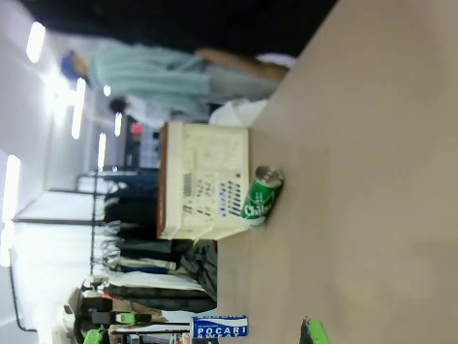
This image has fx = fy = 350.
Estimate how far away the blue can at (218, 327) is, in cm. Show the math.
True span: about 13.2 cm
Opposite edges: (191, 327), (247, 327)
Apparent span = 247 - 191 = 56 px
Depth = focal length * true span / apparent span = 350 * 13.2 / 56 = 82.5 cm
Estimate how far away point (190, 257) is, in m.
2.01
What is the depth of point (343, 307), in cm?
39.8
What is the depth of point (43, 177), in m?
3.67
